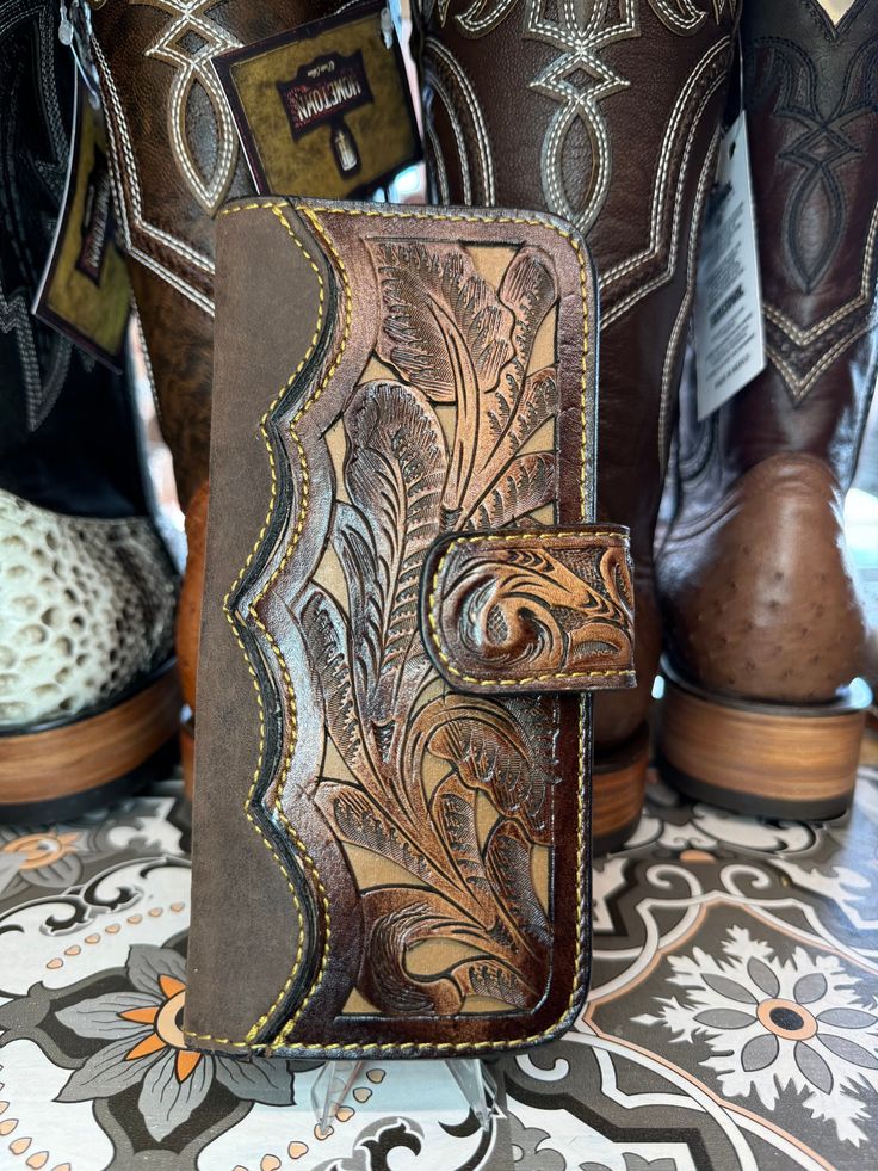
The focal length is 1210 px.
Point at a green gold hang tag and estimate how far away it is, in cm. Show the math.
Pixel: (87, 250)
Edge pixels: (78, 80), (90, 352)
Size in the image = √((90 - 78)² + (352 - 80)²) = 272 px
Actual size ≈ 8.5 cm
Depth = focal length × actual size / size in the image = 1210 × 8.5 / 272 = 37.8 cm
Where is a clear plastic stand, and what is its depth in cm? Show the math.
Pixel: (350, 1070)
Edge pixels: (311, 1091), (486, 1086)
Size in the image = √((486 - 311)² + (1091 - 1086)²) = 175 px
Actual size ≈ 4.0 cm
Depth = focal length × actual size / size in the image = 1210 × 4.0 / 175 = 27.7 cm
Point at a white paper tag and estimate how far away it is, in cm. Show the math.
Pixel: (729, 283)
Edge pixels: (715, 410), (741, 113)
Size in the image = √((741 - 715)² + (410 - 113)²) = 298 px
Actual size ≈ 9.7 cm
Depth = focal length × actual size / size in the image = 1210 × 9.7 / 298 = 39.4 cm
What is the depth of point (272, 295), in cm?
27.5
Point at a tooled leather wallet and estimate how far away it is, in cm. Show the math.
Pixel: (399, 633)
Edge pixels: (387, 1051), (410, 209)
Size in the image = √((410 - 387)² + (1051 - 209)²) = 842 px
Actual size ≈ 19.1 cm
Depth = focal length × actual size / size in the image = 1210 × 19.1 / 842 = 27.4 cm
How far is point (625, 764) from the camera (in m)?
0.367
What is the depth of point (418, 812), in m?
0.274
